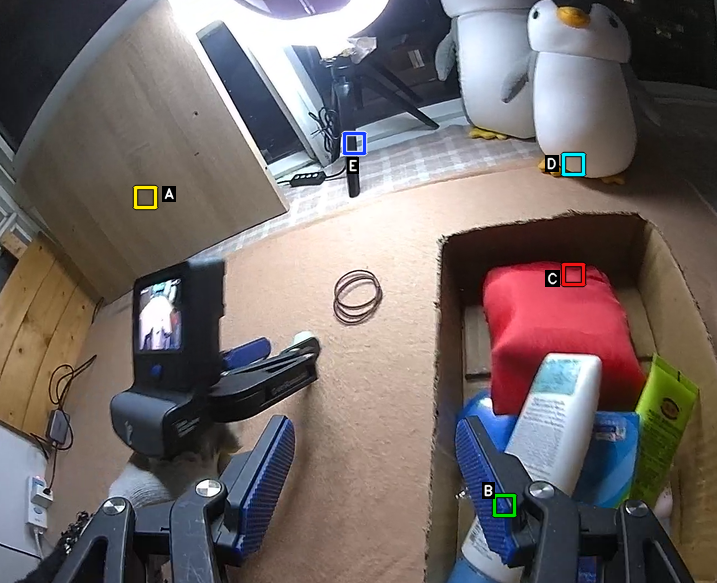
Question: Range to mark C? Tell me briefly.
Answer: 21.1 centimetres, roughly.

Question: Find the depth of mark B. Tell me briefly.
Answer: Depth: 6.3 centimetres.

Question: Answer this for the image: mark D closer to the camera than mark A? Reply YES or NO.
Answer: YES

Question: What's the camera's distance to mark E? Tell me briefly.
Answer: Mark E sits about 43.0 centimetres away.

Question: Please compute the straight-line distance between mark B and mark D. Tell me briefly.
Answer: Close to 36.3 centimetres.

